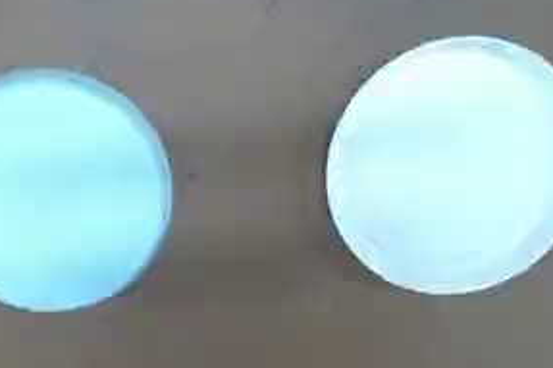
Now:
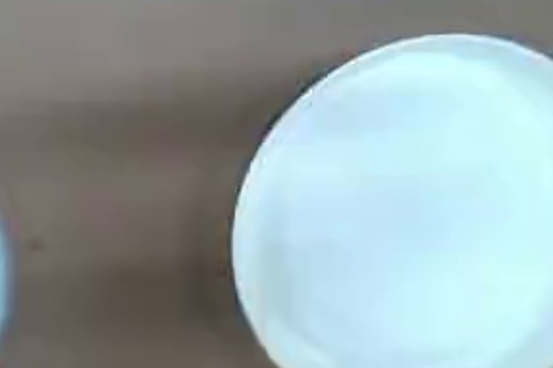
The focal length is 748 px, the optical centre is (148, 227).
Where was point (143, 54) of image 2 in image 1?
[267, 50]
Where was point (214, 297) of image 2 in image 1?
[307, 214]
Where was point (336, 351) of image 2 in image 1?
[390, 250]
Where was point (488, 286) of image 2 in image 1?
[493, 206]
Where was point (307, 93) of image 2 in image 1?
[373, 76]
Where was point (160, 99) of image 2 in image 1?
[277, 79]
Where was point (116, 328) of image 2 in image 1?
[240, 235]
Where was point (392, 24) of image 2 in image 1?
[428, 31]
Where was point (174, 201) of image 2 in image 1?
[283, 147]
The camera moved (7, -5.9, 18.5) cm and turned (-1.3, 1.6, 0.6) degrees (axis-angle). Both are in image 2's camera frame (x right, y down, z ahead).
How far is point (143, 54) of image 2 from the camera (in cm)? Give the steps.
In image 1: (267, 50)
Lens distortion: small
Without the rotation = (267, 50) rotated by (1.3, -1.6, -0.6) degrees = (244, 32)
Disparity in x = 244 - 143 = 101 px
Pixels from centre = 244 - 148 = 96 px
Depth = (focal length * move right - pixels from centre * move ahead) / disparity = (748 * 7 - 96 * 18.5) / 101 = (5236 - 1776) / 101 = 3460 / 101 = 34.3 cm
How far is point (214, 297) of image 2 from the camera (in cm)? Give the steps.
In image 1: (307, 214)
Lens distortion: small
Without the rotation = (307, 214) rotated by (1.3, -1.6, -0.6) degrees = (285, 196)
Disparity in y = 196 - 297 = -101 px
Pixels from centre = 196 - 227 = -31 px
Depth = (focal length * move down - pixels from centre * move ahead) / disparity = (748 * (-5.9) - (-31) * 18.5) / (-101) = (-4413.2 - (-573.5)) / (-101) = -3839.7 / (-101) = 38.0 cm
